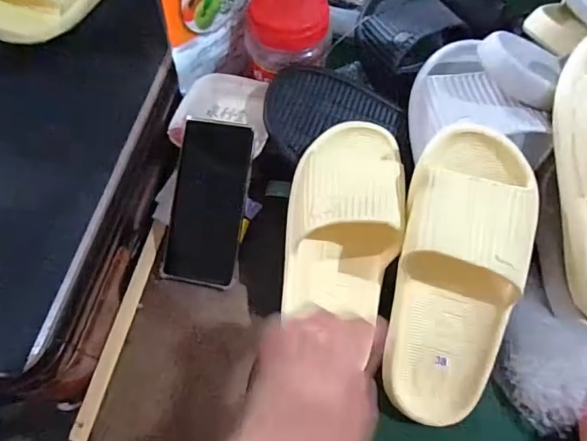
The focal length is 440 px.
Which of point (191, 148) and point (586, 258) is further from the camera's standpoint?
point (191, 148)

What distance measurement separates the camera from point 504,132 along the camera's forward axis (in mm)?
394

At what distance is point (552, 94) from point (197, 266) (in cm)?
36.3

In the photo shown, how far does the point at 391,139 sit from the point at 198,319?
0.864 ft

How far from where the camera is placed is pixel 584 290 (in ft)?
1.299

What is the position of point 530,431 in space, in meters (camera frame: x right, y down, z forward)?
(0.202, 0.180, 0.387)

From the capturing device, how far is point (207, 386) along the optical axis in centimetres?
40.8

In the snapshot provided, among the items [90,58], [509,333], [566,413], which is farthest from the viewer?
[90,58]

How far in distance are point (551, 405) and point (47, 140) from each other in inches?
22.18

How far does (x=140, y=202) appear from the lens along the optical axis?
1.471 ft

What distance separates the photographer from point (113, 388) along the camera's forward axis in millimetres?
405

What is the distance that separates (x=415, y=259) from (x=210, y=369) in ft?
0.700

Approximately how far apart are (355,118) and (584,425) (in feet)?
1.098

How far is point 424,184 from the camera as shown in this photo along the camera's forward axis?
1.232 feet

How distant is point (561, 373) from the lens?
38.1 centimetres

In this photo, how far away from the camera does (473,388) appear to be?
37.7 cm

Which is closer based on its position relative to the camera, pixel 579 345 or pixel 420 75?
pixel 579 345

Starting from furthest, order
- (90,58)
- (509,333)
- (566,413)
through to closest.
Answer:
(90,58) → (509,333) → (566,413)

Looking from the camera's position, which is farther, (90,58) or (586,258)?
(90,58)

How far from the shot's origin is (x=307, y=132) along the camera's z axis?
45.6 cm

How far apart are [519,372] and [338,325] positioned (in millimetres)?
191

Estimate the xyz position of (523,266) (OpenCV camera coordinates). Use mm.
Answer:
(184, 37, 361)

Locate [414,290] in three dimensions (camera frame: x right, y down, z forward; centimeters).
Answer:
(10.4, 6.0, 38.4)
